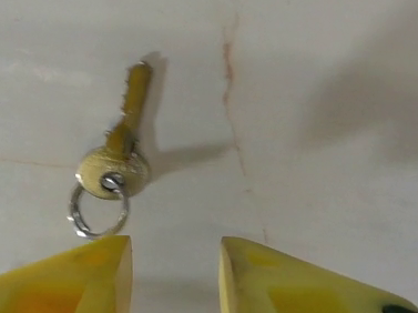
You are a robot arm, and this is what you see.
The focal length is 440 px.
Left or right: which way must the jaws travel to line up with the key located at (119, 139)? left
